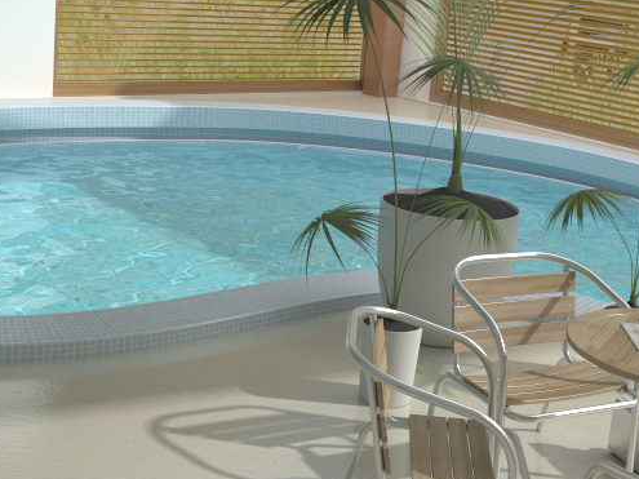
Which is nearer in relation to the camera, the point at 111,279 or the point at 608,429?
the point at 608,429

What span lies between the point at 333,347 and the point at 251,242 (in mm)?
2702

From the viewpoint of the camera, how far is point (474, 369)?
5.05m

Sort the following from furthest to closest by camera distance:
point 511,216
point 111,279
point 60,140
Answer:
point 60,140, point 111,279, point 511,216

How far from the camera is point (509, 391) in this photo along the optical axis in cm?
385

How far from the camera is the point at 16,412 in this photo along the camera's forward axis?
14.0ft

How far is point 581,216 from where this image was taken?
481 cm

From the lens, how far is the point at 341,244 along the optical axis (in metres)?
7.91

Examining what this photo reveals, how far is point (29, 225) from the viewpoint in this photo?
7.74 meters

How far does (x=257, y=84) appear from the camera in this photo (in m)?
13.0

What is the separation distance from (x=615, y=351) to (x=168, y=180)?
657 centimetres

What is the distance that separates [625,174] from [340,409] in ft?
21.3

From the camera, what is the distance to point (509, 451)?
298cm

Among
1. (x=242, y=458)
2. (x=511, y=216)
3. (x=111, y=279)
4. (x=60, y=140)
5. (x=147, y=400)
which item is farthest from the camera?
(x=60, y=140)

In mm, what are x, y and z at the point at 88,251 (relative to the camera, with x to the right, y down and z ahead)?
(-1442, 70, 7268)

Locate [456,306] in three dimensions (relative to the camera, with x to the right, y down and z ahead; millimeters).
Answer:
(478, 234, 3981)

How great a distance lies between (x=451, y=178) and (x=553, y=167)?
5910 millimetres

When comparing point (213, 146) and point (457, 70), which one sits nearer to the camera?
point (457, 70)

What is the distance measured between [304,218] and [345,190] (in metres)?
1.16

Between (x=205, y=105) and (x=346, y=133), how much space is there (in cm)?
142

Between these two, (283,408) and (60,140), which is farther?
(60,140)

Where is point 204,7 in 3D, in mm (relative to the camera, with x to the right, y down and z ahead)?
(-1850, -3755, 18501)

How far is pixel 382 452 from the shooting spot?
3066mm
